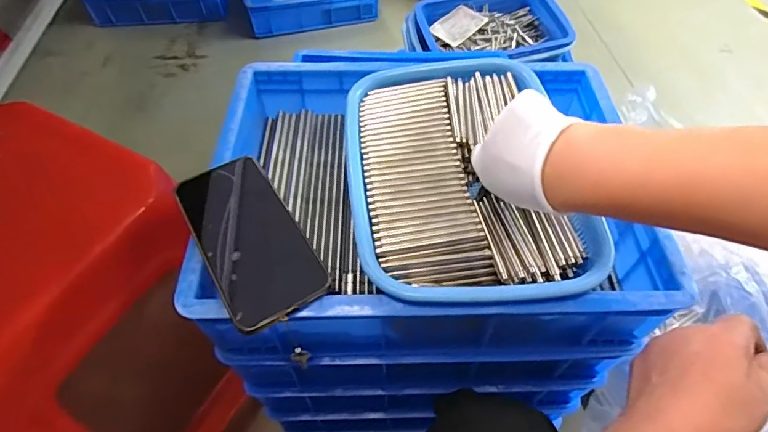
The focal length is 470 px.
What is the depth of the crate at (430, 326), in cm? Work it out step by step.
Edge pixels: (176, 288), (694, 288)
Actual size: about 53.8 cm
Size in pixels = 694 - 176 = 518 px
Depth = focal length * actual size / size in pixels = 470 * 53.8 / 518 = 48.8 cm
